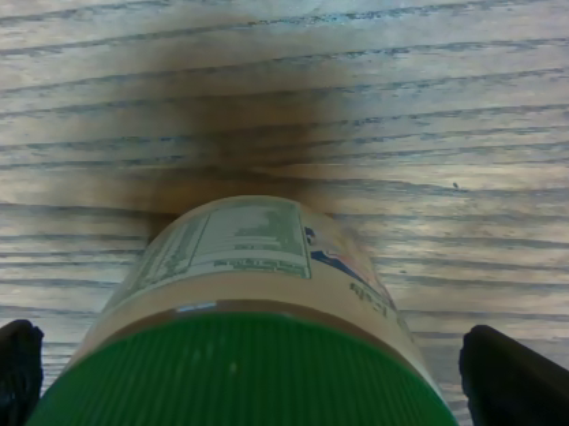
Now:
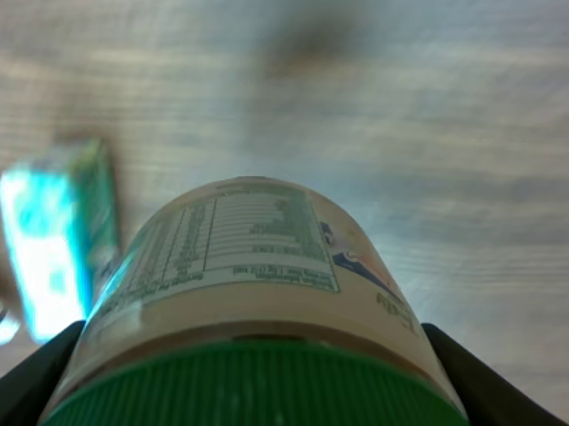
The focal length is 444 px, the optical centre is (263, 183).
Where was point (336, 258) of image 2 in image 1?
on the gripper
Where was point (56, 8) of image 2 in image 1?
out of view
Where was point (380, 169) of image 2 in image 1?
hidden
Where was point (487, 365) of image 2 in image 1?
on the gripper
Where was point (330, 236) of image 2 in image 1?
on the gripper
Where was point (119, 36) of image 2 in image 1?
out of view
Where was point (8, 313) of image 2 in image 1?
out of view
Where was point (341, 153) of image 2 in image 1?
hidden
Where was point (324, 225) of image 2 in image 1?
on the gripper
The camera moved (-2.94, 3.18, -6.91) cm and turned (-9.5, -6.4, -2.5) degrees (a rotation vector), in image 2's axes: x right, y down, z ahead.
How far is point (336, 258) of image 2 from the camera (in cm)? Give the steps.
In image 1: it moves with the camera, so can't triangulate
Depth by eye ≈ 8.3 cm
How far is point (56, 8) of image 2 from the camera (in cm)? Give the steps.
In image 1: out of view, so can't triangulate
Depth by eye ≈ 19.1 cm
